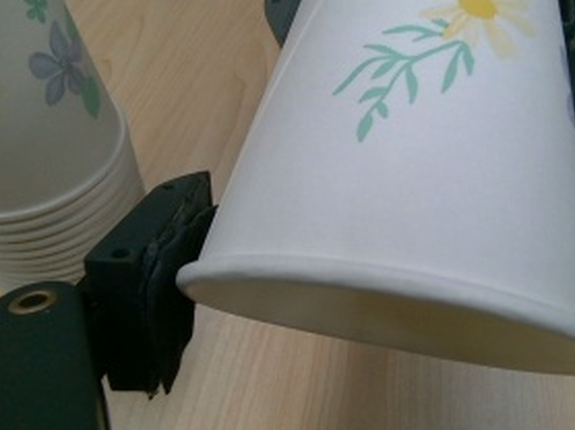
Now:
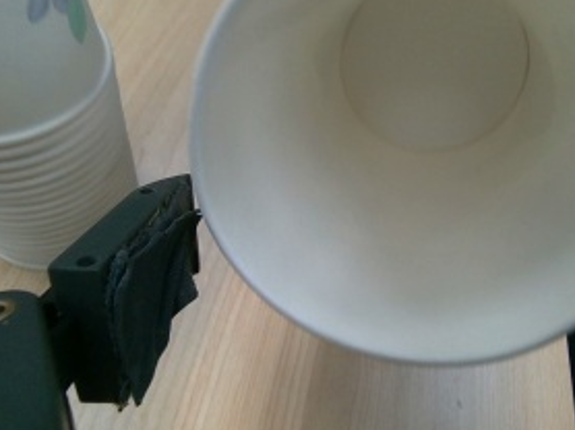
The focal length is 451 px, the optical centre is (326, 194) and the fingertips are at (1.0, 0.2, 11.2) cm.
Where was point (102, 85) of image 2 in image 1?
[117, 154]
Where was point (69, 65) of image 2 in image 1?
[84, 139]
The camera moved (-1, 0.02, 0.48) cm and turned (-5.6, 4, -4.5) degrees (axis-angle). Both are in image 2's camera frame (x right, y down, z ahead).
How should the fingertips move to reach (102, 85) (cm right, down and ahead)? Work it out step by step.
Match in image 1: (117, 154)
Lens distortion: small
Corrected for the turn = (117, 154) rotated by (5.6, -4, 4.5) degrees = (80, 88)
Parallax in x = 80 - 102 = -22 px
Pixels from centre = 80 - 326 = -246 px
Depth = (focal length * move right - pixels from centre * move ahead) / parallax = (451 * (-1) - (-246) * 0.48) / (-22) = (-451 - (-118.08)) / (-22) = -332.92 / (-22) = 15.1 cm
Right of the camera = (x - centre x) * depth / focal length = (102 - 326) * 15.1 / 451 = -7.5 cm
Down from the camera = (y - centre y) * depth / focal length = (85 - 194) * 15.1 / 451 = -3.6 cm
Offset = (right, down, depth) - fingertips = (-7.5, -3.6, 15.1) - (1.0, 0.2, 11.2) = (-8.5, -3.8, 3.9) cm
Between the fingers? no
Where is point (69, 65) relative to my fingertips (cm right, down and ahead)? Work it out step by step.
Match in image 1: (84, 139)
Lens distortion: small
Corrected for the turn = (84, 139) rotated by (5.6, -4, 4.5) degrees = (44, 69)
Parallax in x = 44 - 69 = -25 px
Pixels from centre = 44 - 326 = -282 px
Depth = (focal length * move right - pixels from centre * move ahead) / parallax = (451 * (-1) - (-282) * 0.48) / (-25) = (-451 - (-135.36)) / (-25) = -315.64 / (-25) = 12.6 cm
Right of the camera ≈ -7.3 cm
Down from the camera ≈ -3.7 cm
Offset = (right, down, depth) - fingertips = (-7.3, -3.7, 12.6) - (1.0, 0.2, 11.2) = (-8.3, -3.9, 1.4) cm
Between the fingers? no
